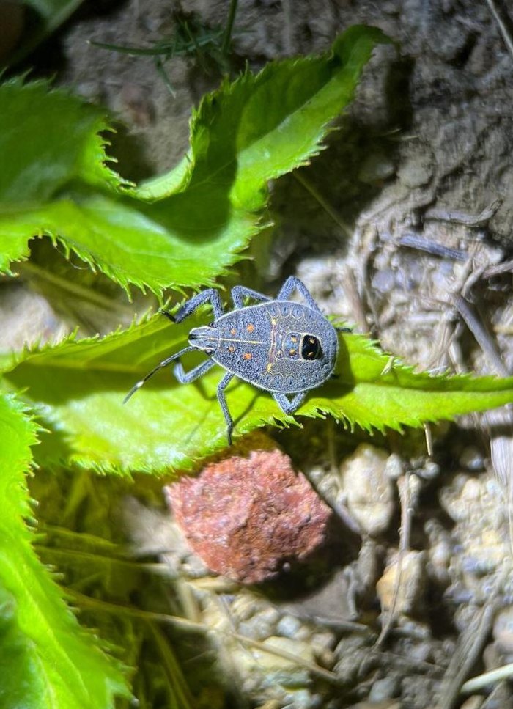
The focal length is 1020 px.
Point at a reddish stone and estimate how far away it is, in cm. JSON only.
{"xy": [250, 515], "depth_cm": 10.5}
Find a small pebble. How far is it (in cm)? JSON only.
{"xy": [369, 487], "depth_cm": 10.9}
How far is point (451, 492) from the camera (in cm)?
11.1
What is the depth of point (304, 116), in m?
0.10
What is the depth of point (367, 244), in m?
0.11
